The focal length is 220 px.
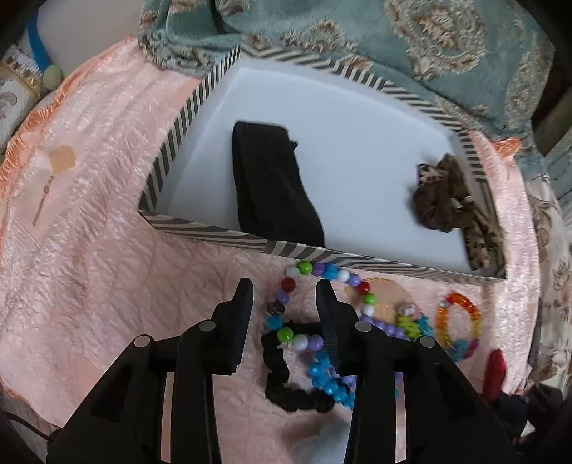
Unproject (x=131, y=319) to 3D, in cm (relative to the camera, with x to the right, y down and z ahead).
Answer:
(-9.9, 5.6, 11.2)

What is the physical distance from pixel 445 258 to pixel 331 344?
165 millimetres

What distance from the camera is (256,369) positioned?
11.7 cm

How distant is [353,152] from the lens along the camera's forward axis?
0.189 metres

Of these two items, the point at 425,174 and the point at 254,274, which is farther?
the point at 425,174

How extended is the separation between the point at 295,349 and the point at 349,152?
0.170 meters

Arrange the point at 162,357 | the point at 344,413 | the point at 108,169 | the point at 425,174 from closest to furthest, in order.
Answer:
the point at 162,357, the point at 344,413, the point at 108,169, the point at 425,174

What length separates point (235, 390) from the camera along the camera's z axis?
0.359 feet

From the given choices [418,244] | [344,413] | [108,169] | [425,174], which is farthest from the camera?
[425,174]

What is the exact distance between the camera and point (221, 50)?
8.73 inches

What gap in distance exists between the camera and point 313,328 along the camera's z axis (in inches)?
4.93

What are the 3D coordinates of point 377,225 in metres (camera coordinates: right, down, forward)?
(0.076, -0.007, 0.167)

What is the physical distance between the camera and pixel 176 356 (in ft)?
0.211

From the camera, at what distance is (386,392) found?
46 millimetres

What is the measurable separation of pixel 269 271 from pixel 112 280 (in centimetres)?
11.2

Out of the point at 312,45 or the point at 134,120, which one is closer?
the point at 134,120

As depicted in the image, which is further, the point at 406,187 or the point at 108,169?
the point at 406,187

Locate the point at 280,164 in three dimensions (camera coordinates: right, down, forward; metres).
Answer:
(-0.002, -0.044, 0.137)

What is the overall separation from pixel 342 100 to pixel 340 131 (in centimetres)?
5.9

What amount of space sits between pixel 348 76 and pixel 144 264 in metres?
0.284

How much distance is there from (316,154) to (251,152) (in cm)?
6.8

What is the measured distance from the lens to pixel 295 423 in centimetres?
10.5

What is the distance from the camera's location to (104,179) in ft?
0.422
